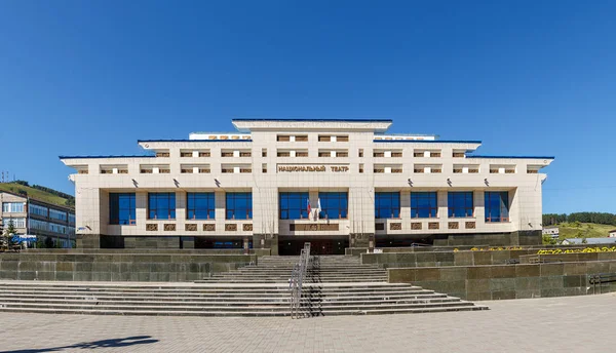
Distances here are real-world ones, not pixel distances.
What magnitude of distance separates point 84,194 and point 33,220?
1702 inches

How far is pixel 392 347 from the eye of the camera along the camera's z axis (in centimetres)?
1125

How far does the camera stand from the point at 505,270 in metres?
19.8

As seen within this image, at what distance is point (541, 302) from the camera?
1862 centimetres

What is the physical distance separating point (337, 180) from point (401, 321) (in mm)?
25282

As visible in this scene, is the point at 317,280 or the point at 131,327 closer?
the point at 131,327

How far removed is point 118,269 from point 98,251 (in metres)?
12.0

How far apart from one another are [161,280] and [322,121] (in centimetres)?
2172

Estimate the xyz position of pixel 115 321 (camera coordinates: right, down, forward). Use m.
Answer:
(-6.67, 5.03, 15.34)

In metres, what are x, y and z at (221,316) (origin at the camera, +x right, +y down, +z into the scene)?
(-3.20, 5.16, 16.31)

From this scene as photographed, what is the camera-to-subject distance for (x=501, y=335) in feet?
40.7

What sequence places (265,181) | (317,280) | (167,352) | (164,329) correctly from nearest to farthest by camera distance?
(167,352), (164,329), (317,280), (265,181)

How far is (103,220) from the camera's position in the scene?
1593 inches

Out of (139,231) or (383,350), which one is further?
(139,231)

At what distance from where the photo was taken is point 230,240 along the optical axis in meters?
41.6

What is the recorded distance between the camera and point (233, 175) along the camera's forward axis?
39906 millimetres

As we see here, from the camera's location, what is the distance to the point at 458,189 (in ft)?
137

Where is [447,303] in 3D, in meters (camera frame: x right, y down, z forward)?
(5.51, 5.02, 17.55)

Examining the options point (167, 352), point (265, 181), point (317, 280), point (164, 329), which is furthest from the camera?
point (265, 181)

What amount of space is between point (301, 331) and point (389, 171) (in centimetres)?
2912

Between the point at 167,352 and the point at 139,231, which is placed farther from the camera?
the point at 139,231

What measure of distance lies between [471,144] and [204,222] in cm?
2620

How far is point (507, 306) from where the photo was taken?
17.8 meters
